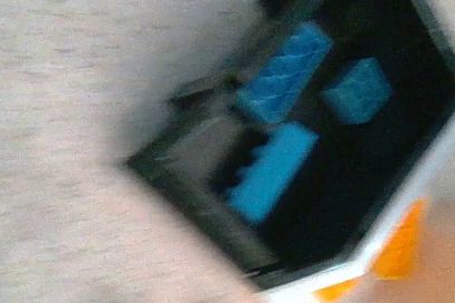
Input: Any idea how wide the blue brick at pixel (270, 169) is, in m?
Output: approximately 0.026 m
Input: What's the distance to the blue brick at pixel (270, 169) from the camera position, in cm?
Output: approximately 26.2 cm
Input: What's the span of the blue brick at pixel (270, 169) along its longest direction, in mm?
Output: approximately 66 mm
